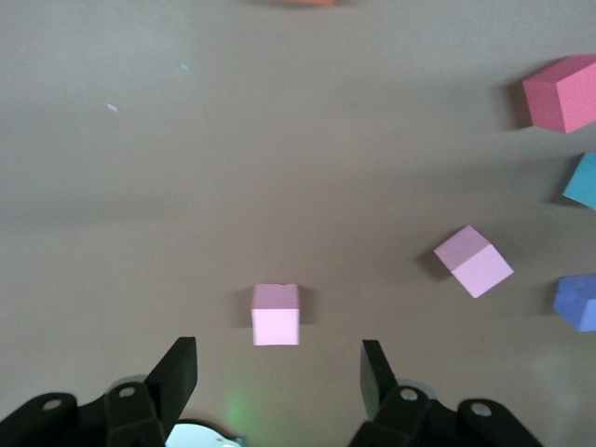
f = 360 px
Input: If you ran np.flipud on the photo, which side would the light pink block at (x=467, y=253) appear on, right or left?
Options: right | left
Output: right
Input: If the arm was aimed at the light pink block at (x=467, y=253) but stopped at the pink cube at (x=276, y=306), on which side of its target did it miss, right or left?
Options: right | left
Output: left
